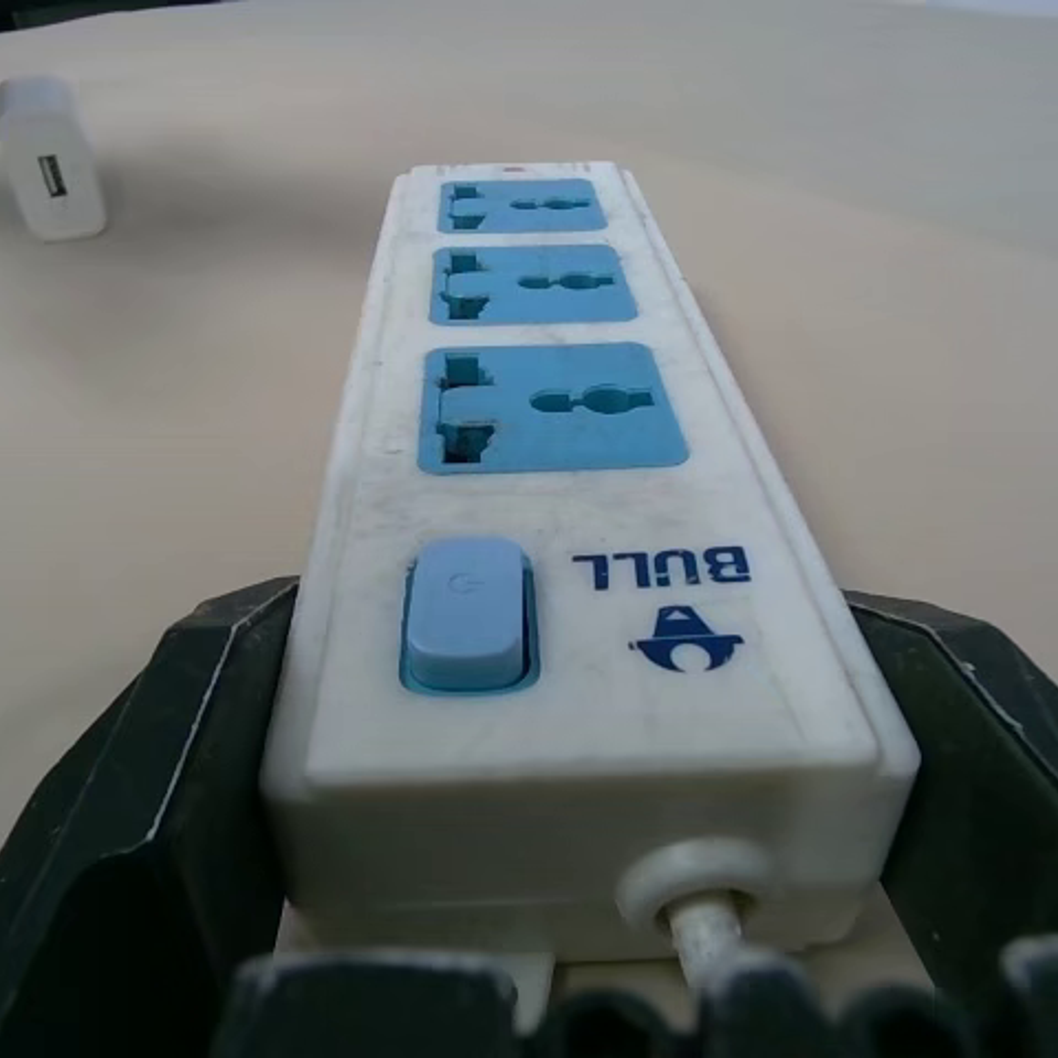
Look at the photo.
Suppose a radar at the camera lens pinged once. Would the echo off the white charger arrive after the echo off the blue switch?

yes

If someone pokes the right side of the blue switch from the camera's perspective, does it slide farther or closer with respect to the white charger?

closer

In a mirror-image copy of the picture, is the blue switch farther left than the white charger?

yes

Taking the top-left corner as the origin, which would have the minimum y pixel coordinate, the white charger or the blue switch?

the white charger

